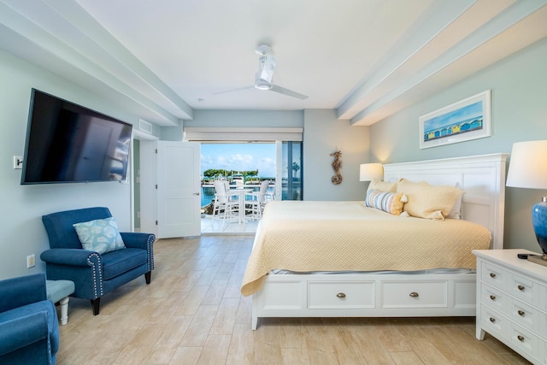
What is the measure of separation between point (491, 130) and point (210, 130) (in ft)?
14.4

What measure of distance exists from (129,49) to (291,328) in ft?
10.4

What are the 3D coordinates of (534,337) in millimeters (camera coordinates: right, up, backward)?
(1527, -905, -1414)

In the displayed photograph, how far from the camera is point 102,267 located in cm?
216

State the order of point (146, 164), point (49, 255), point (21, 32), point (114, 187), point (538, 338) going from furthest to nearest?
point (146, 164)
point (114, 187)
point (49, 255)
point (21, 32)
point (538, 338)

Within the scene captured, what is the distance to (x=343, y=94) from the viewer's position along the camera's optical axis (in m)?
4.04

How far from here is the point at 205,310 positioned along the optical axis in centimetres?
221

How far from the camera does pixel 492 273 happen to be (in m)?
1.69

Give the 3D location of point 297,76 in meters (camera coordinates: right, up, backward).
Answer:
(0.32, 1.44, -3.30)

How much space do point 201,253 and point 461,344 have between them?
3.25 metres

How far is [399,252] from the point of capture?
6.24ft

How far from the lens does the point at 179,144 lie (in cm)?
470

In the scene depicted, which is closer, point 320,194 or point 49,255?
point 49,255

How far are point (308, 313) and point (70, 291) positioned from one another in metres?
1.97

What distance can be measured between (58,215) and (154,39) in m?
1.97

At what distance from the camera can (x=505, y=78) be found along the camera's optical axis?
2.09 metres

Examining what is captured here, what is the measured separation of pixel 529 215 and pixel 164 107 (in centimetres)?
470

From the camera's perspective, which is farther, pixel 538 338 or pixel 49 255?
pixel 49 255

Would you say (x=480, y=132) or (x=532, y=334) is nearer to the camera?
(x=532, y=334)

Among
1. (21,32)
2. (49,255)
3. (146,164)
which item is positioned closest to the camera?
(21,32)

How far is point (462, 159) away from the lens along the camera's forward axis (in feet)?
7.81

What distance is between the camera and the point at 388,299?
6.41 feet

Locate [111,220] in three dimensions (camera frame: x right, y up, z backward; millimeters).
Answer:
(-1801, -428, -2689)
